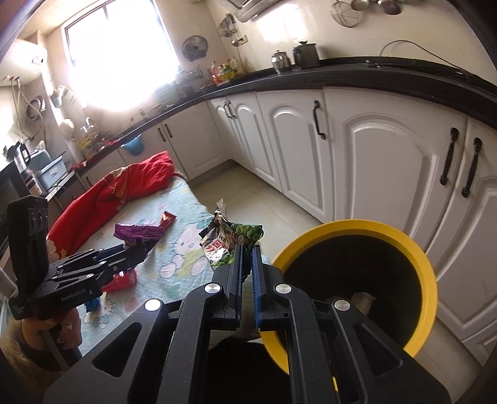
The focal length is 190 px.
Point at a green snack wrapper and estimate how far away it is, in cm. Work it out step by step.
Location: (221, 235)
Edges: (214, 270), (241, 223)
Size in pixels = √((241 − 214)² + (270 − 223)²) = 54 px
Real size ≈ 4.0 cm
Distance = focal length × real size / size in pixels = 190 × 4.0 / 54 = 14.1 cm
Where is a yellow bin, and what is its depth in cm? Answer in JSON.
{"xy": [342, 258], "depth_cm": 32.5}
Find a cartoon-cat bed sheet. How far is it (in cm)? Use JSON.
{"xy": [176, 267], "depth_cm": 28.2}
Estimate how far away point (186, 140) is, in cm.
148.5
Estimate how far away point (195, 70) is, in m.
1.610
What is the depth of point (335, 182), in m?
0.617
